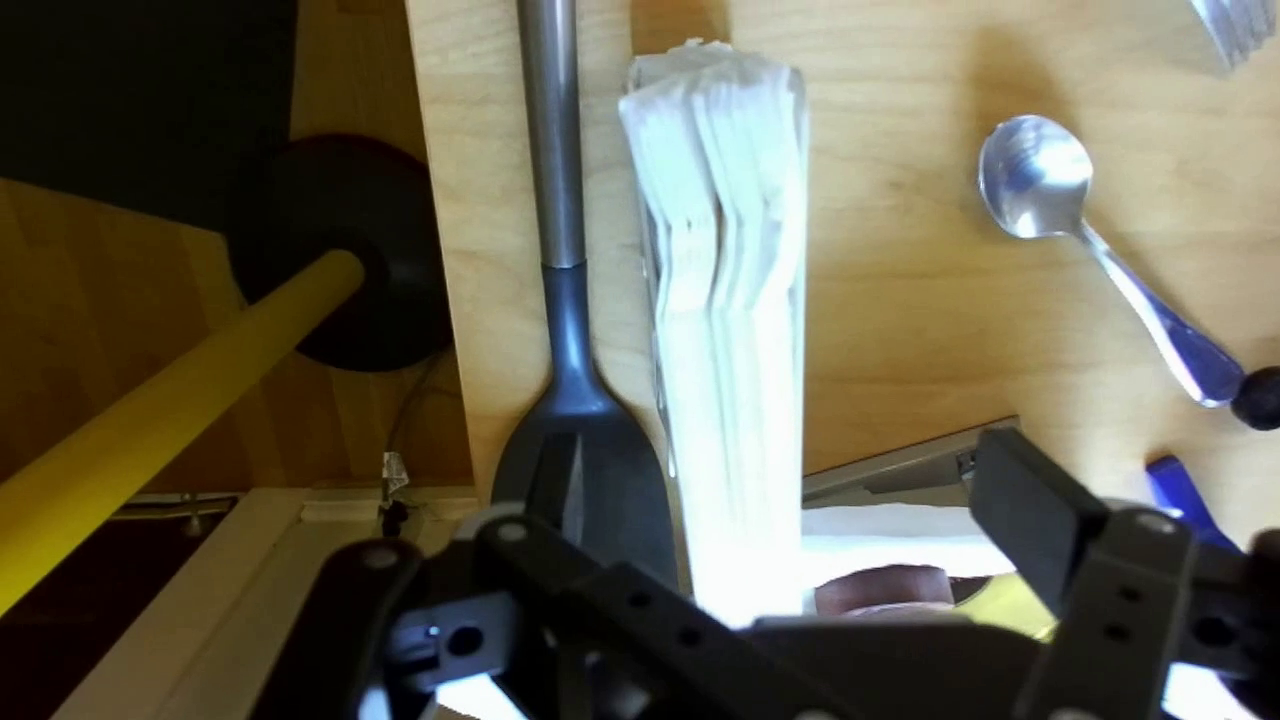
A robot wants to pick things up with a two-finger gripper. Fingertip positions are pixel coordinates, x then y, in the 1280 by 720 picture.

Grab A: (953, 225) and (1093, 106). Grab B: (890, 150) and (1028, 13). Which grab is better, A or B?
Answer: A

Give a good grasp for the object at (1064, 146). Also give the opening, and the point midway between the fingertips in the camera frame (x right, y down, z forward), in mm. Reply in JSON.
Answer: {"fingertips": [[980, 247], [1111, 156]], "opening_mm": 59, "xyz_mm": [165, -68, 305]}

